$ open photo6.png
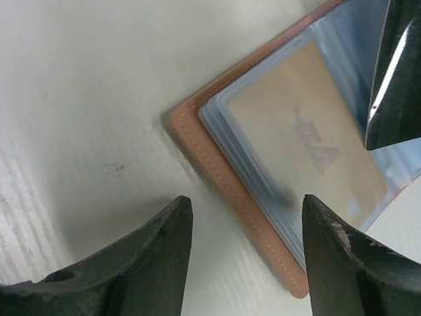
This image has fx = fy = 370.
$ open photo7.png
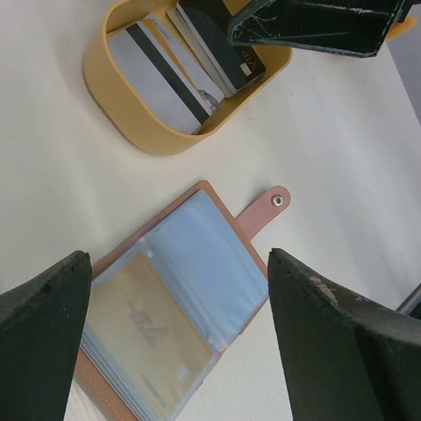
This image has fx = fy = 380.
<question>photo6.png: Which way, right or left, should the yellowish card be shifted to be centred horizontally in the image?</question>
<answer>left</answer>
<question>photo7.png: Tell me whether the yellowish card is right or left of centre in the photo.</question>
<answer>left</answer>
